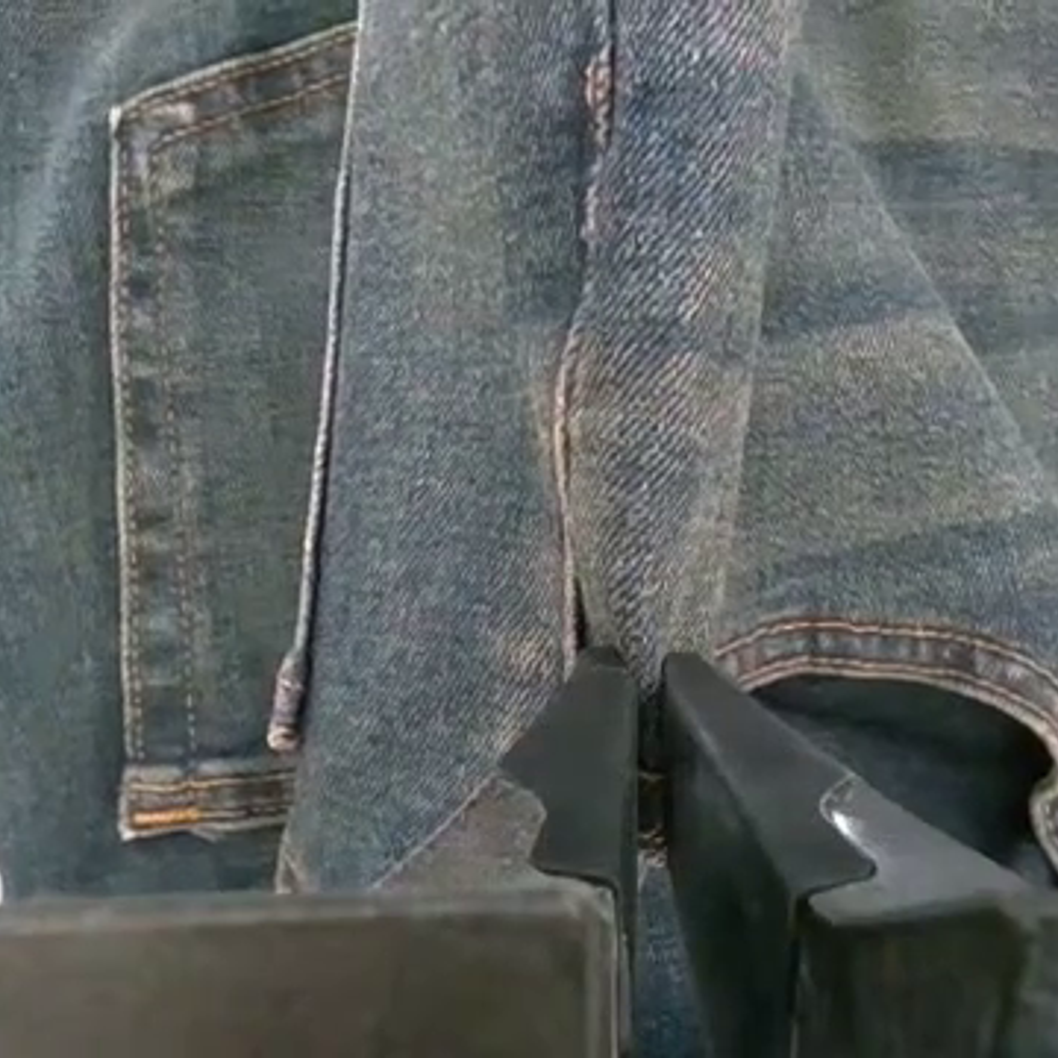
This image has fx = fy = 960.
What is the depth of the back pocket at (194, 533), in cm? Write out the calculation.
True size ≈ 12.8 cm
Opposite edges: (170, 831), (234, 63)
Size in pixels = sqrt((234 - 170)^2 + (831 - 63)^2) = 771 px
Distance from the camera = focal length * true size / size in pixels = 960 * 12.8 / 771 = 15.9 cm
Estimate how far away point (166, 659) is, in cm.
15.8
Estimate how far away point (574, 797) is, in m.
0.07
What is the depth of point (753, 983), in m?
0.07
